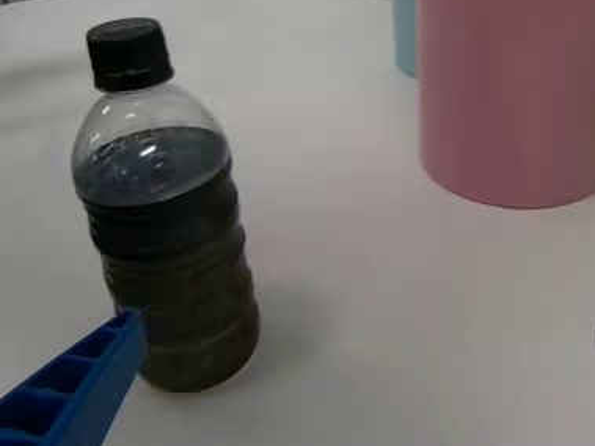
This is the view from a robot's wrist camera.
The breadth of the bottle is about 2.5 inches.
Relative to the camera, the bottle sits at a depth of 10.2 inches.
